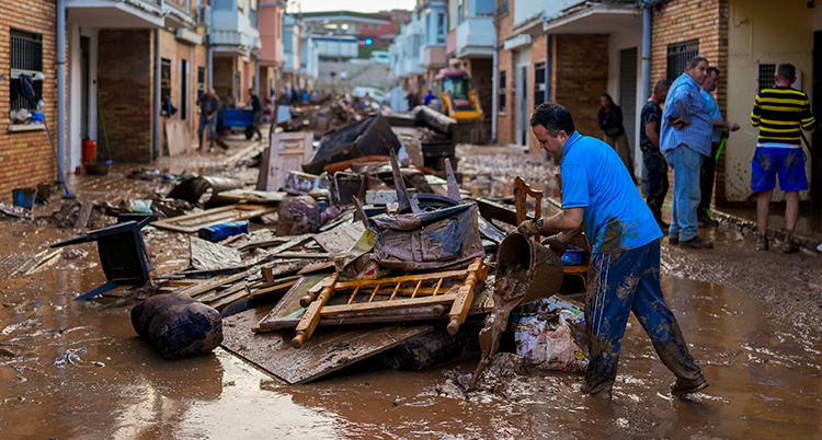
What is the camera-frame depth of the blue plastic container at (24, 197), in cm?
1139.8
